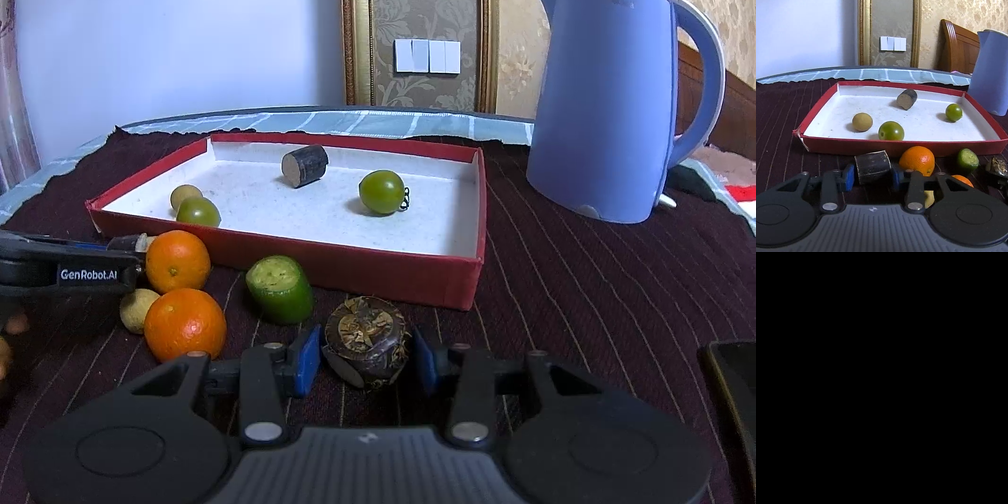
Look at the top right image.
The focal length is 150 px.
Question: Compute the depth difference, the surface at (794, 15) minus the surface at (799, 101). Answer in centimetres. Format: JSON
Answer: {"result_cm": 24.2}

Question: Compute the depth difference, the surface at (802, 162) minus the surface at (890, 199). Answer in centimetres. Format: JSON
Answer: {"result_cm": 3.1}

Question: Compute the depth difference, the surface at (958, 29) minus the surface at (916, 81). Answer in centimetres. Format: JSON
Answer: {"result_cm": 39.3}

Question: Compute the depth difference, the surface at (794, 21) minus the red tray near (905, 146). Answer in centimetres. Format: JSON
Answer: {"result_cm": 40.9}

